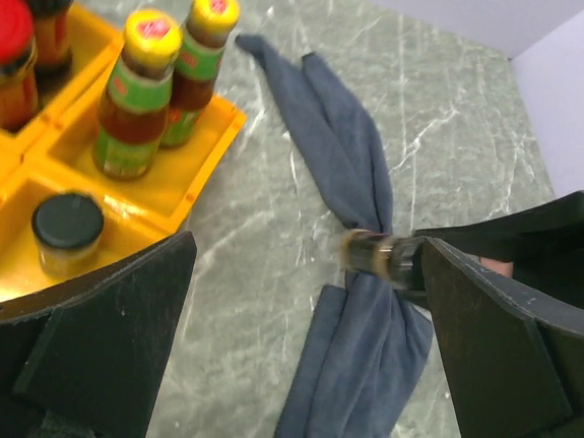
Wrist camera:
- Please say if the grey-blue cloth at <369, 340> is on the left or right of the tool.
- right
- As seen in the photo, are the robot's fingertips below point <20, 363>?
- no
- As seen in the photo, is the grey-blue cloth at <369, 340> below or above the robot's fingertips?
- below
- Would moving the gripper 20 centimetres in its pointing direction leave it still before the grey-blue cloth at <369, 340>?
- no
